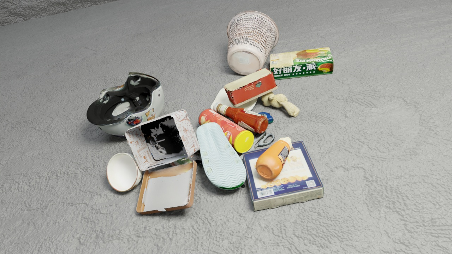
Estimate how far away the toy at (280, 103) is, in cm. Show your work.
Edge pixels: (261, 96), (299, 111)
Real size ~ 14.1 cm
Size in pixels = sqrt((299 - 261)**2 + (111 - 96)**2) = 41 px
Focal length ~ 320 px
Distance = focal length * real size / size in pixels = 320 * 14.1 / 41 = 110.0 cm
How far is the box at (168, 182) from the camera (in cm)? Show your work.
Edge pixels: (163, 115), (163, 211)
Real size ~ 26.6 cm
Size in pixels = 211 - 115 = 96 px
Distance = focal length * real size / size in pixels = 320 * 26.6 / 96 = 88.7 cm
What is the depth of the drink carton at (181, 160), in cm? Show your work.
Edge pixels: (166, 166), (199, 152)
Real size ~ 10.7 cm
Size in pixels = sqrt((199 - 166)**2 + (166 - 152)**2) = 36 px
Distance = focal length * real size / size in pixels = 320 * 10.7 / 36 = 95.1 cm
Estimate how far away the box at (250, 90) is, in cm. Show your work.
Edge pixels: (228, 97), (274, 77)
Real size ~ 17.3 cm
Size in pixels = sqrt((274 - 228)**2 + (97 - 77)**2) = 50 px
Distance = focal length * real size / size in pixels = 320 * 17.3 / 50 = 110.7 cm
